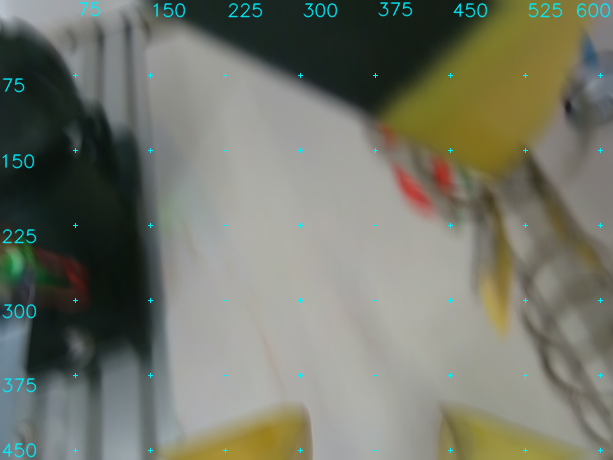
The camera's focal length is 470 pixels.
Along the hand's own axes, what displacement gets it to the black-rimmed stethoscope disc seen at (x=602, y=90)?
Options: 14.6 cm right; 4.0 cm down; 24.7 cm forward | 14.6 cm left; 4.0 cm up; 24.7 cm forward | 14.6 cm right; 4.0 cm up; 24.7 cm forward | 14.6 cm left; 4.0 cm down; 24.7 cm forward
14.6 cm right; 4.0 cm up; 24.7 cm forward
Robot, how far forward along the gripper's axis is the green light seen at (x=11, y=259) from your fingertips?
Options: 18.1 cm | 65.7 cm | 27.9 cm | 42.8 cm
18.1 cm
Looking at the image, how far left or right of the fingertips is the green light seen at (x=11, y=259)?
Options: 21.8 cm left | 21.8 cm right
21.8 cm left
